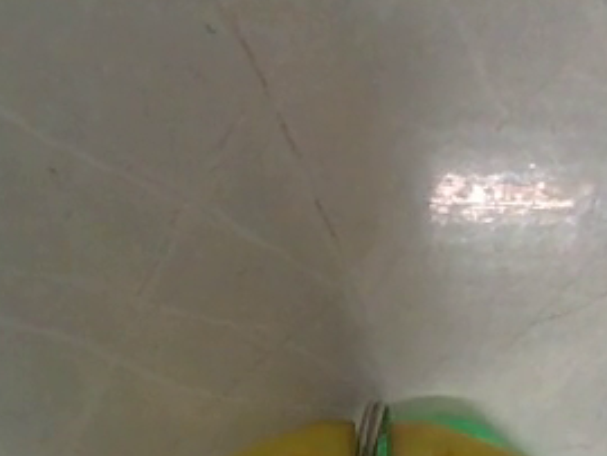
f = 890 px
Would you say the spot at (313, 385) or the spot at (82, 19) is farther from the camera?
[a] the spot at (82, 19)
[b] the spot at (313, 385)
[b] the spot at (313, 385)
distance camera the spot at (70, 21)
[a] 3.1cm
[b] 14.7cm
[c] 1.4cm
[d] 6.7cm
[d] 6.7cm
What depth would a depth sensor at the camera report for the spot at (136, 268)?
[a] 4.6cm
[b] 8.2cm
[c] 1.4cm
[d] 2.6cm
[b] 8.2cm
Camera-to-spot at (165, 214) range?
[a] 7.9cm
[b] 4.5cm
[a] 7.9cm
What's the camera depth reading for the spot at (106, 70)?
[a] 13.0cm
[b] 24.0cm
[c] 7.0cm
[c] 7.0cm
Would you say the spot at (408, 19) lies more than 3.9cm from where the camera is?
[a] No
[b] Yes
[b] Yes
